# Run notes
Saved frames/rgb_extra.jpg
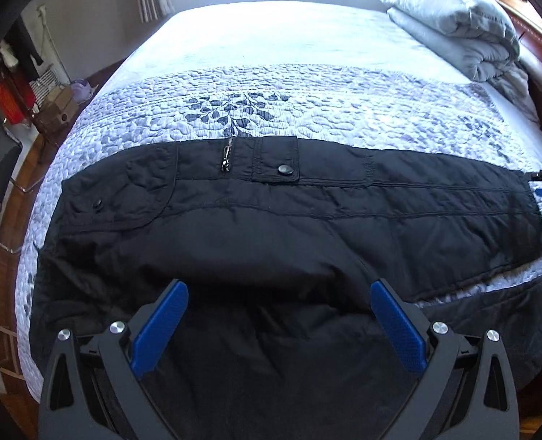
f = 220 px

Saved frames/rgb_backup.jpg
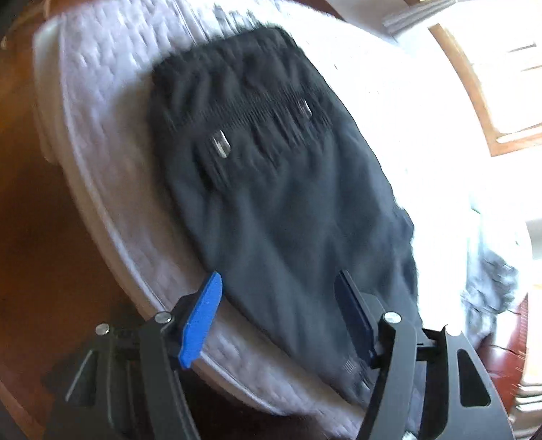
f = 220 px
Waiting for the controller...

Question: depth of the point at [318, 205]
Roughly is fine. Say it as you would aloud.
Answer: nineteen centimetres

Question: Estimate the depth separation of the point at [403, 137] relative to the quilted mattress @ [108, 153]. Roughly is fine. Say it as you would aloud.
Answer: thirty-nine centimetres

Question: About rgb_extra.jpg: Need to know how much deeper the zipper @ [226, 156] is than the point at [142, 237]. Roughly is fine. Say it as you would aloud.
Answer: nine centimetres

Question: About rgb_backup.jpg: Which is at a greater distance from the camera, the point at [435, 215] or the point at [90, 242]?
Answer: the point at [435, 215]

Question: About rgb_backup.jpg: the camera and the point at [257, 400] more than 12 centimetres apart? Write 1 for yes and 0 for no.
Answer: 1

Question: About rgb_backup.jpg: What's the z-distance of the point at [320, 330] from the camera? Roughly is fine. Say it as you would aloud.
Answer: eighteen centimetres

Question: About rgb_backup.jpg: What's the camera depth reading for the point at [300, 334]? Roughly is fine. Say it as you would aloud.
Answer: seventeen centimetres

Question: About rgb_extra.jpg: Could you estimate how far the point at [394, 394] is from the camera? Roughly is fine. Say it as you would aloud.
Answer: fifteen centimetres

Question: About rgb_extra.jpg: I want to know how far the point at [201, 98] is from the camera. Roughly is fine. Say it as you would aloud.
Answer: thirty-six centimetres

